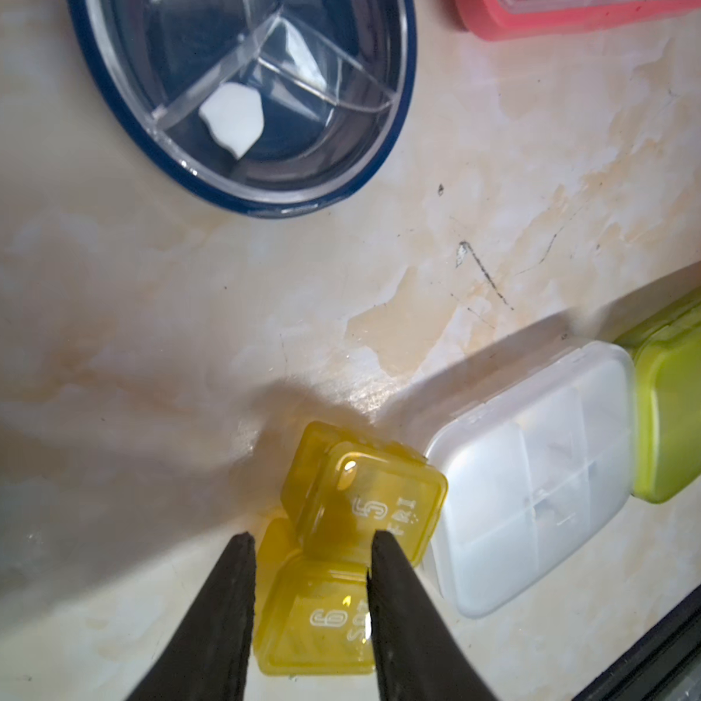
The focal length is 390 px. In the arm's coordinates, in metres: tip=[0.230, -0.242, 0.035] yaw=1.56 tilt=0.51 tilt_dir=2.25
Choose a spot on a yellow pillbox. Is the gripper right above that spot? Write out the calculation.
Yellow pillbox: pixel (313, 625)
Going straight down, the gripper lands at: (300, 554)
Offset right in the image ≈ 0.002 m
Offset up in the image ≈ -0.017 m
Image right, in the arm's axes = (cos(yaw), sin(yaw)) = (cos(1.56), sin(1.56)) = (0.011, 1.000)
Image up, in the arm's axes = (-sin(yaw), cos(yaw)) = (-1.000, 0.011)
Move = offset right * image right + offset up * image up = 0.002 * (0.011, 1.000) + (-0.017) * (-1.000, 0.011) = (0.017, 0.002) m
Target = tip + move = (0.230, -0.242) + (0.017, 0.002) = (0.247, -0.240) m
Distance to move = sqrt(0.017^2 + 0.002^2) = 0.017 m
Lined up (within 0.02 m)? 0.017 < 0.02, so yes
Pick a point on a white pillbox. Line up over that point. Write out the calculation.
White pillbox: pixel (526, 480)
Going straight down, the gripper lands at: (300, 554)
Offset right in the image ≈ 0.081 m
Offset up in the image ≈ 0.002 m
Image right, in the arm's axes = (cos(yaw), sin(yaw)) = (cos(1.56), sin(1.56)) = (0.011, 1.000)
Image up, in the arm's axes = (-sin(yaw), cos(yaw)) = (-1.000, 0.011)
Move = offset right * image right + offset up * image up = 0.081 * (0.011, 1.000) + 0.002 * (-1.000, 0.011) = (-0.001, 0.081) m
Target = tip + move = (0.230, -0.242) + (-0.001, 0.081) = (0.229, -0.161) m
Distance to move = sqrt((-0.001)^2 + 0.081^2) = 0.081 m
Lined up before the move (within 0.02 m)? 0.081 >= 0.02, so no
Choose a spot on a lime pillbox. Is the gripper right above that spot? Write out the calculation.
Lime pillbox: pixel (696, 389)
Going straight down, the gripper lands at: (300, 554)
Offset right in the image ≈ 0.178 m
Offset up in the image ≈ 0.021 m
Image right, in the arm's axes = (cos(yaw), sin(yaw)) = (cos(1.56), sin(1.56)) = (0.011, 1.000)
Image up, in the arm's axes = (-sin(yaw), cos(yaw)) = (-1.000, 0.011)
Move = offset right * image right + offset up * image up = 0.178 * (0.011, 1.000) + 0.021 * (-1.000, 0.011) = (-0.019, 0.178) m
Target = tip + move = (0.230, -0.242) + (-0.019, 0.178) = (0.211, -0.064) m
Distance to move = sqrt((-0.019)^2 + 0.178^2) = 0.179 m
Lined up (within 0.02 m)? 0.179 >= 0.02, so no
